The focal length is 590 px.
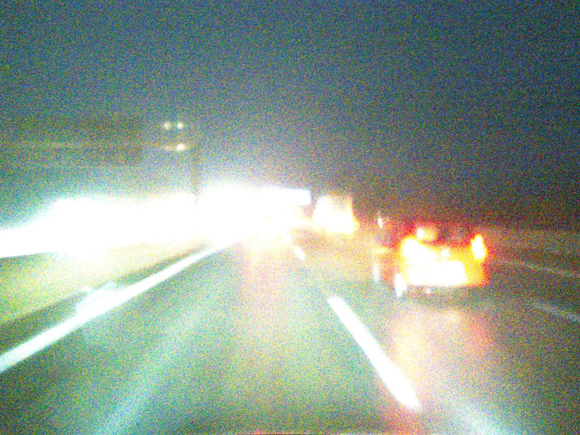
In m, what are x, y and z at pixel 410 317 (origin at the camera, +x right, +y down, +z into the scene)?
(1.89, 1.50, 9.22)

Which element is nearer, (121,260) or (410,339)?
(410,339)

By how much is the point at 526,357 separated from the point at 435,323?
2.45 metres

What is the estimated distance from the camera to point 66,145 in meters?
38.9

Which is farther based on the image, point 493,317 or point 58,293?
point 58,293

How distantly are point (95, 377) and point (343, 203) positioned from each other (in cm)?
5831

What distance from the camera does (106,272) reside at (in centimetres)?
1325

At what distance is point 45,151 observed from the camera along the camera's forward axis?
3992cm

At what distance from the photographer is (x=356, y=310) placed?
9100 mm

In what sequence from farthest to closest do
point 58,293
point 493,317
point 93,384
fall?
point 58,293
point 493,317
point 93,384

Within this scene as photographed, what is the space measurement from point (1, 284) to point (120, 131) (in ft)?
109

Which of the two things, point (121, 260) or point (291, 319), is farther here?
point (121, 260)

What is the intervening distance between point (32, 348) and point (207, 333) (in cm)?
214

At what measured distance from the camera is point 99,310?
9.45 meters

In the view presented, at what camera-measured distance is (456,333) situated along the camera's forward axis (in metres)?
8.50

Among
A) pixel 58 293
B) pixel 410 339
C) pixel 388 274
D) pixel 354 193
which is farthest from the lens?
pixel 354 193

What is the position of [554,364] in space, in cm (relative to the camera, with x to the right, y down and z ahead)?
(292, 154, 652)

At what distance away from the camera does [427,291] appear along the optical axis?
31.3 ft

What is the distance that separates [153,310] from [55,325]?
1.67 metres

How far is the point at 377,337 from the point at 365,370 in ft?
4.74

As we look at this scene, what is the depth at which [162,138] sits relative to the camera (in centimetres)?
3916

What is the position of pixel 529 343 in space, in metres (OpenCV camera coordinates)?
(2.99, 1.49, 7.36)

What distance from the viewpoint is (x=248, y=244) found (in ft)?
112
